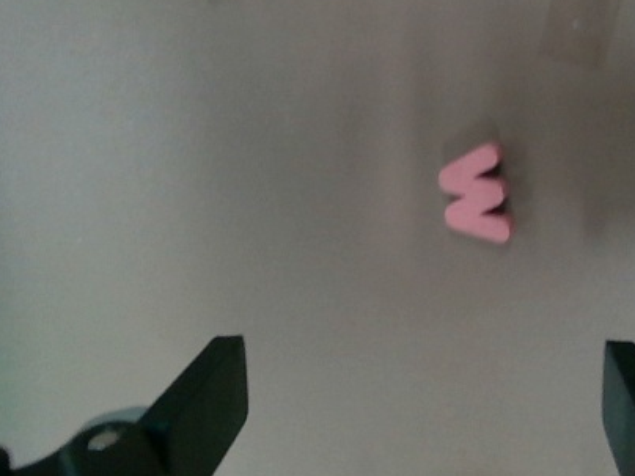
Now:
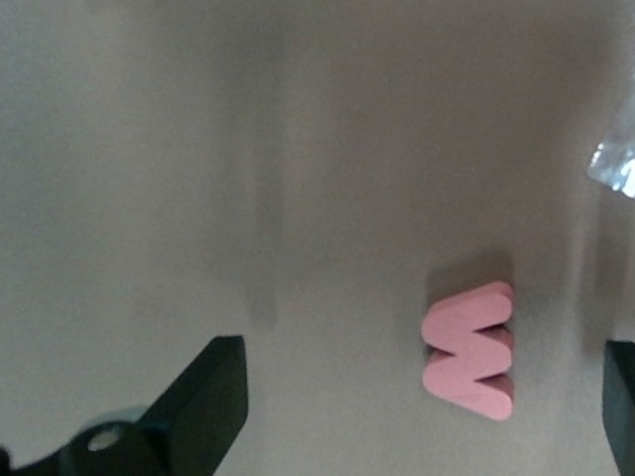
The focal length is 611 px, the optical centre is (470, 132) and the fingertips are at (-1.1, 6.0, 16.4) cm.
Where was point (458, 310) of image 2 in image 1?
[461, 164]
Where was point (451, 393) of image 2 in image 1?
[465, 227]
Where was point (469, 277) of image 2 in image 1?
[469, 142]
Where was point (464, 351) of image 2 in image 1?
[470, 193]
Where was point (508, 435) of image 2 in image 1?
[510, 257]
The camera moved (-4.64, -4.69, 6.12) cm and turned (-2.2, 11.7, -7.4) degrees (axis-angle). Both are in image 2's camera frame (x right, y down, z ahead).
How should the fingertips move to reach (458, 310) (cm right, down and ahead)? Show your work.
Match in image 1: (461, 164)
Lens distortion: small
Without the rotation = (461, 164) rotated by (2.2, -11.7, 7.4) degrees = (332, 131)
Parallax in y = 131 - 310 = -179 px
Pixels from centre = 131 - 132 = -1 px
Depth = (focal length * move down - pixels from centre * move ahead) / parallax = (611 * (-4.69) - (-1) * 6.12) / (-179) = (-2865.59 - (-6.12)) / (-179) = -2859.47 / (-179) = 16.0 cm
Right of the camera = (x - centre x) * depth / focal length = (458 - 470) * 16.0 / 611 = -0.3 cm
Down from the camera = (y - centre y) * depth / focal length = (310 - 132) * 16.0 / 611 = 4.7 cm
From the fingertips = (right, down, depth) - fingertips = (-0.3, 4.7, 16.0) - (-1.1, 6.0, 16.4) = (0.8, -1.3, -0.4) cm
Is that point where the fingertips would close? maybe
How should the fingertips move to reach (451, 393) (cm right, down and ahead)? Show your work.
Match in image 1: (465, 227)
Lens distortion: small
Without the rotation = (465, 227) rotated by (2.2, -11.7, 7.4) degrees = (328, 196)
Parallax in y = 196 - 393 = -197 px
Pixels from centre = 196 - 132 = 64 px
Depth = (focal length * move down - pixels from centre * move ahead) / parallax = (611 * (-4.69) - 64 * 6.12) / (-197) = (-2865.59 - 391.68) / (-197) = -3257.27 / (-197) = 16.5 cm
Right of the camera = (x - centre x) * depth / focal length = (451 - 470) * 16.5 / 611 = -0.5 cm
Down from the camera = (y - centre y) * depth / focal length = (393 - 132) * 16.5 / 611 = 7.0 cm
From the fingertips = (right, down, depth) - fingertips = (-0.5, 7.0, 16.5) - (-1.1, 6.0, 16.4) = (0.6, 1.0, 0.1) cm
Is that point where the fingertips would close? maybe
